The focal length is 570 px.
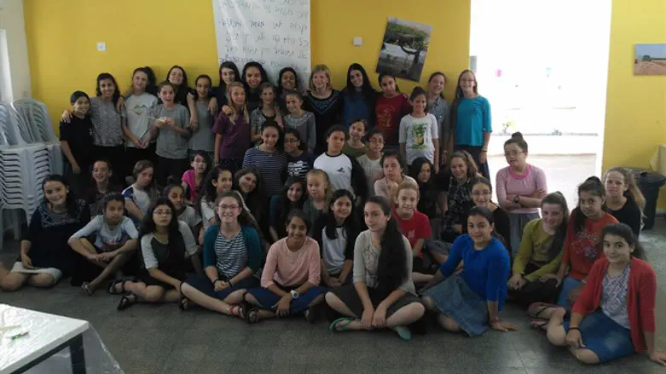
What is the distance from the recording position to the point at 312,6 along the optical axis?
201 inches

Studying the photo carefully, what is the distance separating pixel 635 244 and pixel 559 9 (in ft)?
24.1

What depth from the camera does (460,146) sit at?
492 cm

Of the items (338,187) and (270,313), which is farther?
(338,187)

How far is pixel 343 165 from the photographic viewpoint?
4.13 meters

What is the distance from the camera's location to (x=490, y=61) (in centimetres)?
952

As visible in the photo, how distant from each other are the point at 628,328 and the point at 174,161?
3.65 meters

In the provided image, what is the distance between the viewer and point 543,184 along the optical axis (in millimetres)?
4188

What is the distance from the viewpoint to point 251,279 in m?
3.53

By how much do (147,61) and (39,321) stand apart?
3.61m

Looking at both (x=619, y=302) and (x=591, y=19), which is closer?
(x=619, y=302)

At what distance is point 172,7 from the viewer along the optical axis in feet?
17.2

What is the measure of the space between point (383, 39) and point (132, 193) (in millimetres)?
2518

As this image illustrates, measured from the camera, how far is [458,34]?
505 cm

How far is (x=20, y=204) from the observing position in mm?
4812

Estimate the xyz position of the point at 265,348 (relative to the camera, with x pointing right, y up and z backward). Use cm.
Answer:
(-36, -85, -302)

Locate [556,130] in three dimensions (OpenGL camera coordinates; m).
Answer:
(3.88, 0.98, -9.92)

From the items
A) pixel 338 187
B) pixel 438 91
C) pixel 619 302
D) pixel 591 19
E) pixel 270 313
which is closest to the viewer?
pixel 619 302

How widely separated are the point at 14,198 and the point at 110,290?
1.67m

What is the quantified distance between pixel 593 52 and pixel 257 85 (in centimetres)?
639

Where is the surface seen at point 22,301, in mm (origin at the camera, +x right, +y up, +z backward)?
(-2028, -747, -3736)

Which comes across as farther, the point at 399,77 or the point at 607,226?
the point at 399,77

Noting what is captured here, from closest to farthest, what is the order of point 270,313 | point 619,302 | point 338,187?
point 619,302
point 270,313
point 338,187
